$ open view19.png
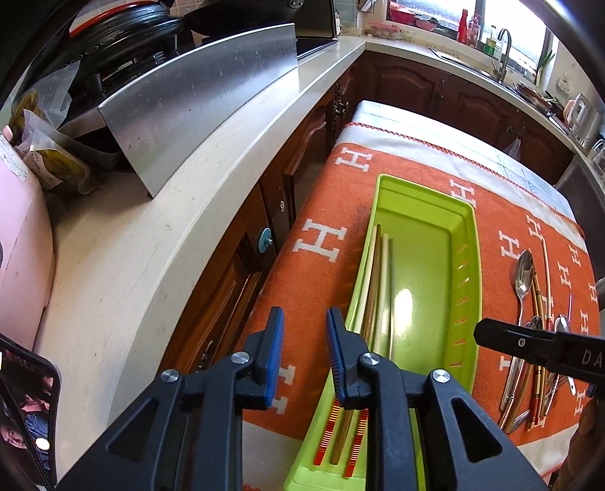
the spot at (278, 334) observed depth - 0.099 meters.
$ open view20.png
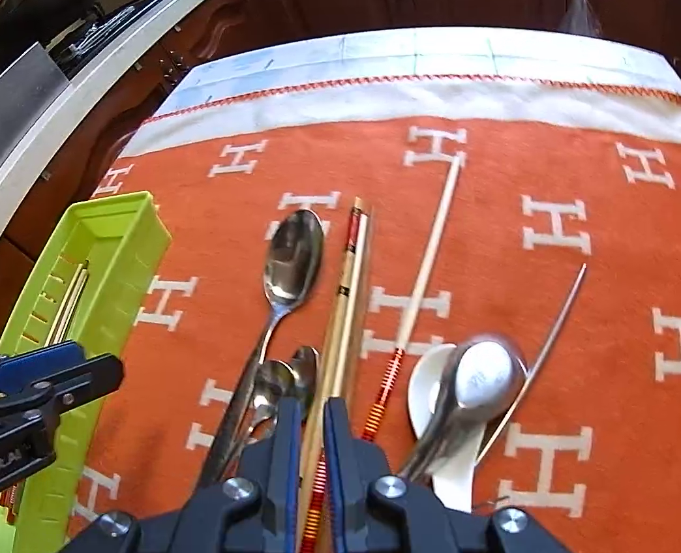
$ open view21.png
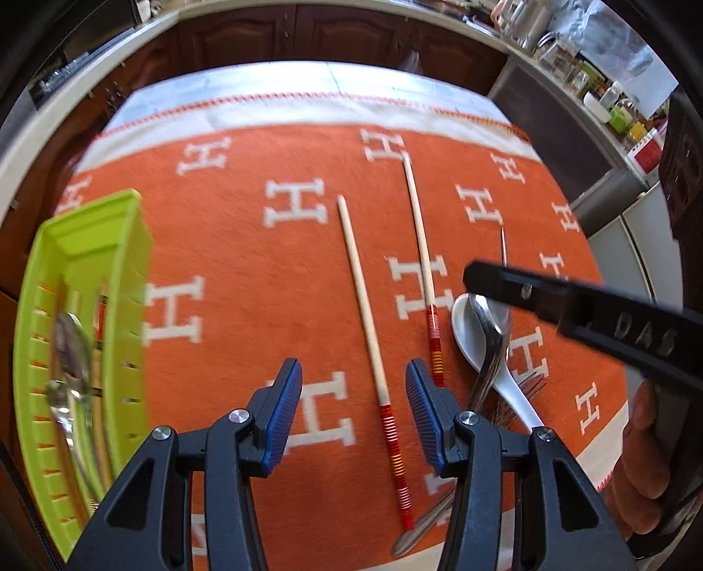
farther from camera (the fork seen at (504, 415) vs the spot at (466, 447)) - The fork seen at (504, 415).
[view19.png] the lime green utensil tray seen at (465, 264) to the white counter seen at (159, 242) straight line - 0.268 meters.
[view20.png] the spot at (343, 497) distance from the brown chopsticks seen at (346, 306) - 0.156 meters.
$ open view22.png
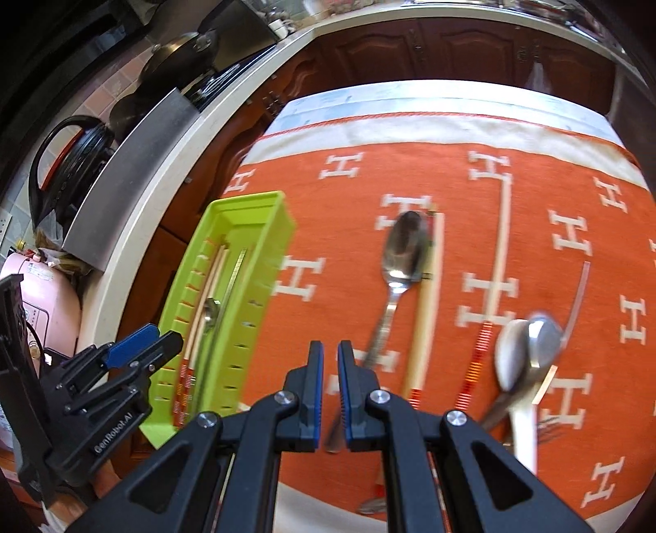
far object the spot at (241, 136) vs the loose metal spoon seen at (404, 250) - The spot at (241, 136).
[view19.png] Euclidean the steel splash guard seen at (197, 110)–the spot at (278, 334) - 0.194 meters.
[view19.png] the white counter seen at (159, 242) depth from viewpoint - 0.133 meters.
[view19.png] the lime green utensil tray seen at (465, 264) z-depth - 0.194 meters.
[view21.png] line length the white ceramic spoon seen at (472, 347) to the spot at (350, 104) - 0.291 meters.
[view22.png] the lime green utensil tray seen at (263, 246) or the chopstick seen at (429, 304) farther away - The lime green utensil tray.
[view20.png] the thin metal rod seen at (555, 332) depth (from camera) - 0.193 meters.
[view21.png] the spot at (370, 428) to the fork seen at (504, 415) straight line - 0.099 meters.
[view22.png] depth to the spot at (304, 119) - 0.378 meters.
